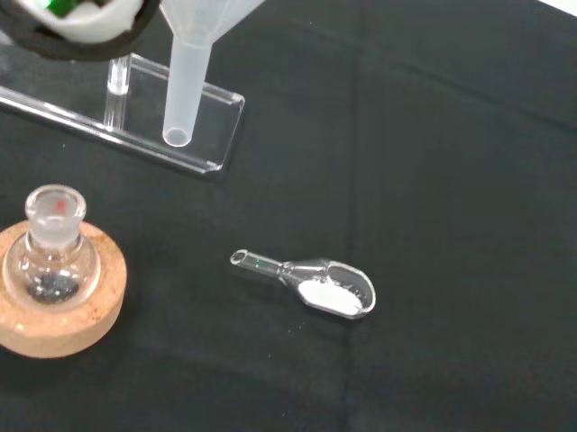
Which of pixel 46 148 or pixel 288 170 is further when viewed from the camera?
pixel 288 170

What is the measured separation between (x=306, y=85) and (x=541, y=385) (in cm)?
33.6

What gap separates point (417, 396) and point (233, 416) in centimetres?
13.0

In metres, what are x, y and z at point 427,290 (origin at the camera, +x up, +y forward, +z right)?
(-0.058, 0.437, 0.108)

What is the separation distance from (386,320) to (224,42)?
314 mm

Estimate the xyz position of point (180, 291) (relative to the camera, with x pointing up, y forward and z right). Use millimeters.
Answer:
(-49, 364, -73)

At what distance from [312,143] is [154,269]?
7.81 inches

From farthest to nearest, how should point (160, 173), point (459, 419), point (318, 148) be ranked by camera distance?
point (318, 148) → point (160, 173) → point (459, 419)

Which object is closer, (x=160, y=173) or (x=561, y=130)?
(x=160, y=173)

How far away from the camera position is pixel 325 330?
382 mm

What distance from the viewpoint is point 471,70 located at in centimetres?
67.6

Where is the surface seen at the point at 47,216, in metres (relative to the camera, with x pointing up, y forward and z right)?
(0.000, 0.266, -0.117)

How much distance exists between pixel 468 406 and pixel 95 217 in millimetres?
288

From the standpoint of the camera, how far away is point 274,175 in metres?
0.456

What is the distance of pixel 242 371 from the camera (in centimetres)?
34.5

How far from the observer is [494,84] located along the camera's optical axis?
674mm

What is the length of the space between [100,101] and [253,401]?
262mm

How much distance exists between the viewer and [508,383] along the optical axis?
409mm

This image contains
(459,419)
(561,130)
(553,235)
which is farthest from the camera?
(561,130)

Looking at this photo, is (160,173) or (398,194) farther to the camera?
(398,194)

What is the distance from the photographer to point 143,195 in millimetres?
400

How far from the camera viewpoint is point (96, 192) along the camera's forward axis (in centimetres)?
38.9

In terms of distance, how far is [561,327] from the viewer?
1.520 feet
